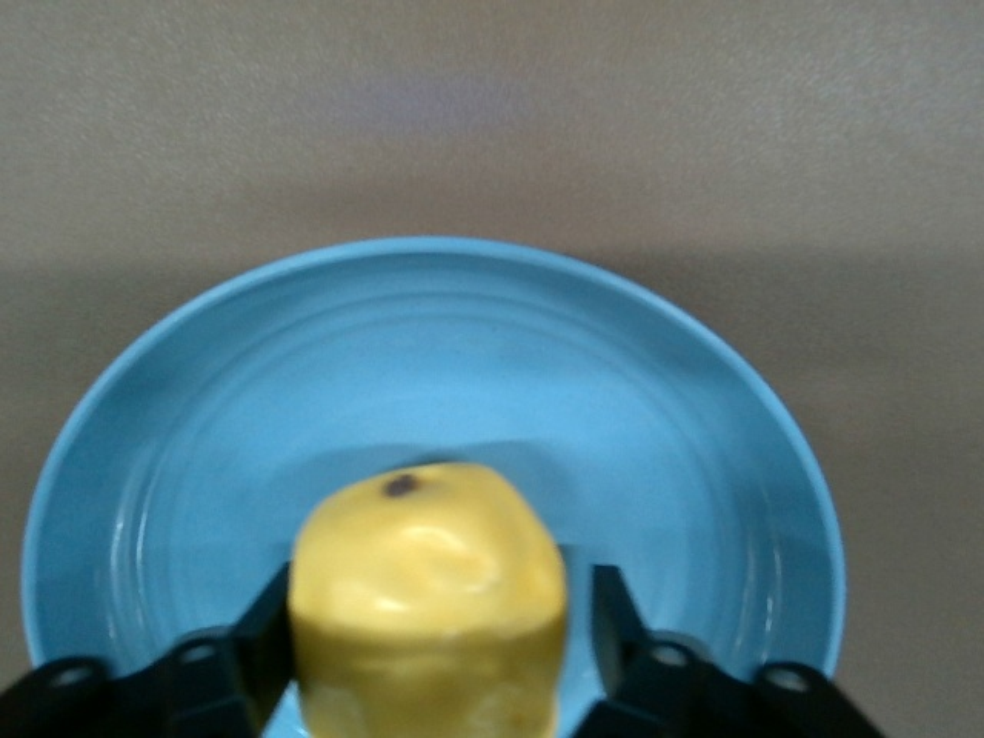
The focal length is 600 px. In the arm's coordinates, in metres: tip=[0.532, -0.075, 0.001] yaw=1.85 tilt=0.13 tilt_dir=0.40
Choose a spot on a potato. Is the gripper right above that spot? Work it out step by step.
Potato: at (429, 591)
Going straight down, the gripper lands at: (456, 587)
Offset right in the image ≈ -0.003 m
Offset up in the image ≈ 0.025 m
Image right, in the arm's axes = (cos(yaw), sin(yaw)) = (cos(1.85), sin(1.85)) = (-0.276, 0.961)
Image up, in the arm's axes = (-sin(yaw), cos(yaw)) = (-0.961, -0.276)
Move = offset right · image right + offset up · image up = -0.003 · (-0.276, 0.961) + 0.025 · (-0.961, -0.276) = (-0.023, -0.010) m
Target = tip + move = (0.532, -0.075) + (-0.023, -0.010) = (0.509, -0.085) m
Distance to move = √((-0.023)² + (-0.010)²) = 0.025 m
Lined up (within 0.02 m)? 0.025 ≥ 0.02, so no
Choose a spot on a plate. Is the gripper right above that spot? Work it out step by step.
Plate: at (462, 337)
Going straight down, the gripper lands at: (456, 587)
Offset right in the image ≈ 0.003 m
Offset up in the image ≈ 0.070 m
Image right, in the arm's axes = (cos(yaw), sin(yaw)) = (cos(1.85), sin(1.85)) = (-0.276, 0.961)
Image up, in the arm's axes = (-sin(yaw), cos(yaw)) = (-0.961, -0.276)
Move = offset right · image right + offset up · image up = 0.003 · (-0.276, 0.961) + 0.070 · (-0.961, -0.276) = (-0.068, -0.016) m
Target = tip + move = (0.532, -0.075) + (-0.068, -0.016) = (0.464, -0.091) m
Distance to move = √((-0.068)² + (-0.016)²) = 0.070 m
Lined up (within 0.02 m)? 0.070 ≥ 0.02, so no
